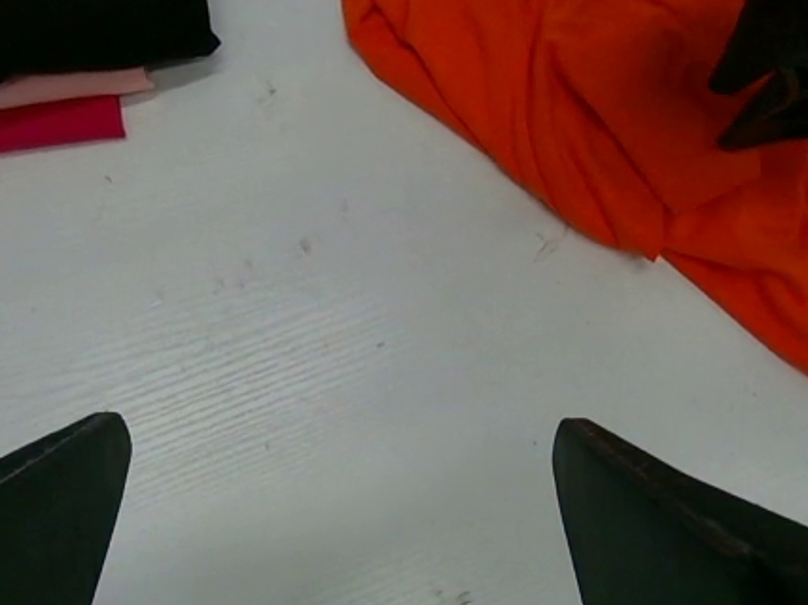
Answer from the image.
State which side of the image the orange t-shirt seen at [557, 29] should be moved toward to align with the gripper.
left

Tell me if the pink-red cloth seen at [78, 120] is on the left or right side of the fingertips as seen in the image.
left

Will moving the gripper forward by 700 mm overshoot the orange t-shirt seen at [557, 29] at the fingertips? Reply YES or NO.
YES

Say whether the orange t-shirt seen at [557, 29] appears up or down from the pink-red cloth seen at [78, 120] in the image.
up

